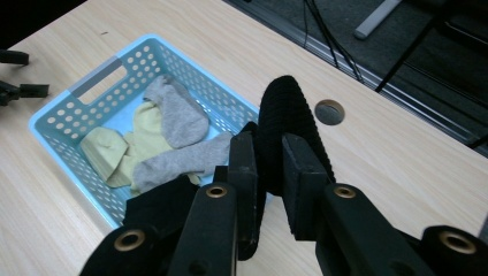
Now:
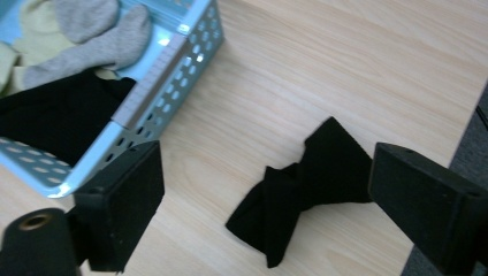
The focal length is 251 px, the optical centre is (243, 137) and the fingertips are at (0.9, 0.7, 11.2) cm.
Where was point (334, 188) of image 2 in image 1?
out of view
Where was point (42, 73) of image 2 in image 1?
[149, 171]
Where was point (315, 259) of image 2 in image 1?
out of view
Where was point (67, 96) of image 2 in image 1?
[172, 199]
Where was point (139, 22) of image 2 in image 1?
[225, 144]
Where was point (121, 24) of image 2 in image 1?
[211, 142]
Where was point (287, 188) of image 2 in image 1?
out of view
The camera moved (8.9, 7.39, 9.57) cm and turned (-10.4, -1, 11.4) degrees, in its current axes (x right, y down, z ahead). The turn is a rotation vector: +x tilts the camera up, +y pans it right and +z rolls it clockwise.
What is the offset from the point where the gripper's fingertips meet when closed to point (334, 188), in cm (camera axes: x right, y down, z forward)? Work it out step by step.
In image 1: out of view, so can't triangulate
Estimated depth ~ 19.8 cm
Right of the camera = (x - centre x) * depth / focal length = (334 - 243) * 19.8 / 251 = 7.2 cm
Down from the camera = (y - centre y) * depth / focal length = (188 - 137) * 19.8 / 251 = 4.0 cm
Offset = (right, down, depth) - fingertips = (7.2, 4.0, 19.8) - (0.9, 0.7, 11.2) = (6.3, 3.3, 8.6) cm
Between the fingers? no
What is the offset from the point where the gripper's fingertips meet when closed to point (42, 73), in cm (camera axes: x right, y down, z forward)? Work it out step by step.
In image 1: (149, 171)
Lens distortion: small
Corrected for the turn = (149, 171) rotated by (10.4, 1, -11.4) degrees = (159, 143)
Disparity in x = 159 - 42 = 117 px
Pixels from centre = 159 - 243 = -84 px
Depth = (focal length * move right - pixels from centre * move ahead) / disparity = (251 * 8.9 - (-84) * 9.57) / 117 = (2233.9 - (-803.88)) / 117 = 3037.78 / 117 = 26.0 cm
Right of the camera ~ -21.1 cm
Down from the camera ~ -6.8 cm
Offset = (right, down, depth) - fingertips = (-21.1, -6.8, 26.0) - (0.9, 0.7, 11.2) = (-22.0, -7.5, 14.8) cm
Between the fingers? no
